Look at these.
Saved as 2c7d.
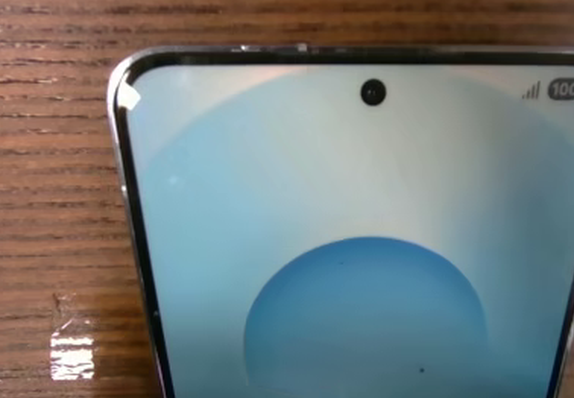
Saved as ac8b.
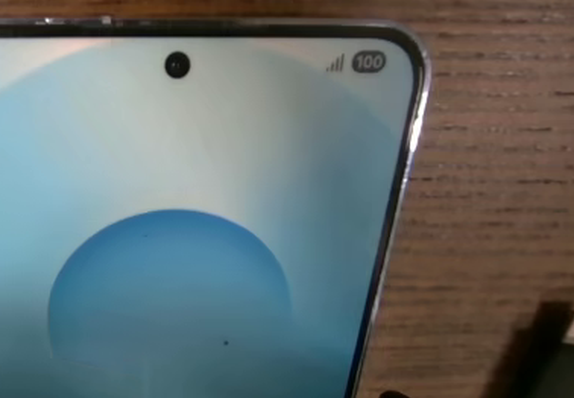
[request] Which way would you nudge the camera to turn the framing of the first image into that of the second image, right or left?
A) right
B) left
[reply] A) right
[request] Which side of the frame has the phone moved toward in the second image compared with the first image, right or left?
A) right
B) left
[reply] B) left
